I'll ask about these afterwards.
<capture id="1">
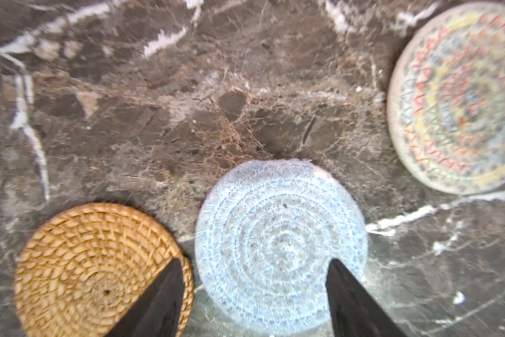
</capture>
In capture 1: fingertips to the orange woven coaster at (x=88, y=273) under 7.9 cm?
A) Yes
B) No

B

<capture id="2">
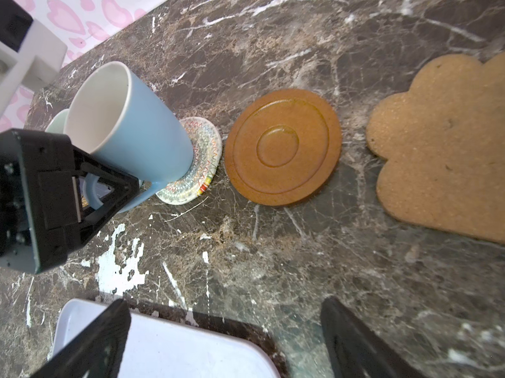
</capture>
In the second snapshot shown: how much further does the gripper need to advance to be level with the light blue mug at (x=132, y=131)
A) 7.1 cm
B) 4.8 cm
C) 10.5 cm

C

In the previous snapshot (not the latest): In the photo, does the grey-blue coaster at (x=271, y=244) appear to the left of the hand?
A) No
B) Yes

A

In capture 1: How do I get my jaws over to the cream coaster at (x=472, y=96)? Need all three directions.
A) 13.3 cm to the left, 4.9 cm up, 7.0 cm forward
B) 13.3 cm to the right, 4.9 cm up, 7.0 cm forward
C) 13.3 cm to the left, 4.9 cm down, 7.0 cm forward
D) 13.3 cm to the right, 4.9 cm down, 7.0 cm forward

B

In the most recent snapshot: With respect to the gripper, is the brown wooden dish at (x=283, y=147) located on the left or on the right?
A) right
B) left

A

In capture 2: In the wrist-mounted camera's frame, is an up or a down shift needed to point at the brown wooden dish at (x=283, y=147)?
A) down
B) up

B

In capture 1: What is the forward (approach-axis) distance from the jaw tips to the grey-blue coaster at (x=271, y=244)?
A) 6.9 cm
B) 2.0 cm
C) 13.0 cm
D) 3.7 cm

D

